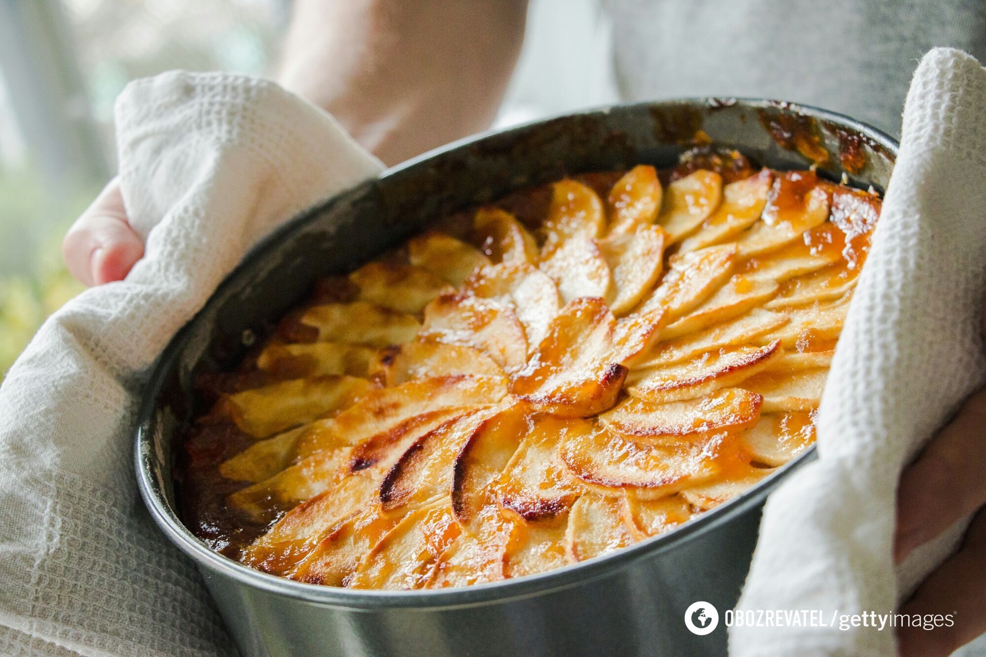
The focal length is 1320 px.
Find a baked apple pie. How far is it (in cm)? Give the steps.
Pixel: (534, 380)
Edges: (184, 513), (864, 252)
Size in pixels = sqrt((864 - 184)^2 + (513 - 252)^2) = 728 px
Physical size: about 22.5 cm
Distance from the camera = focal length * physical size / size in pixels = 1320 * 22.5 / 728 = 40.8 cm
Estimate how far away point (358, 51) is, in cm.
55.8
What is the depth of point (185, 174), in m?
0.449
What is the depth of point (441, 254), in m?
0.491
